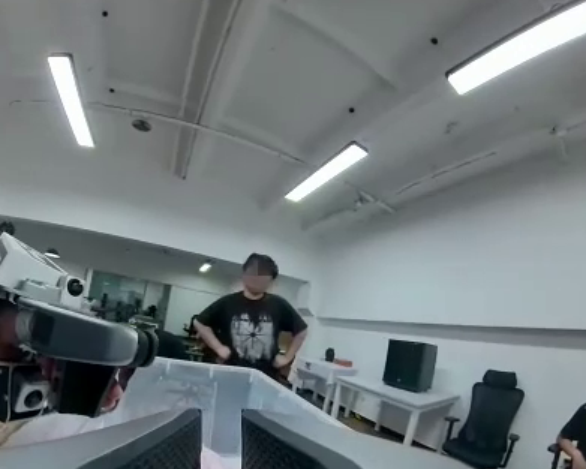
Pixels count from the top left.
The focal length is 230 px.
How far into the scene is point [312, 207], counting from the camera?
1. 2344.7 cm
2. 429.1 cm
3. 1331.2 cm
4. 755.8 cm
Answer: 2.
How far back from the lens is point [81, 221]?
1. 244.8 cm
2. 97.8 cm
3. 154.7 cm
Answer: 1.
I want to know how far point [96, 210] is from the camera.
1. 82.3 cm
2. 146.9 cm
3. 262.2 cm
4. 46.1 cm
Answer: 3.
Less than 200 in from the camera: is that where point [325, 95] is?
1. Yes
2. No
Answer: 1.
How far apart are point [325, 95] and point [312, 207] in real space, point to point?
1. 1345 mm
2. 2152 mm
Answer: 2.
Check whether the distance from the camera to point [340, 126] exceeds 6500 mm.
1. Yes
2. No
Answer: 2.
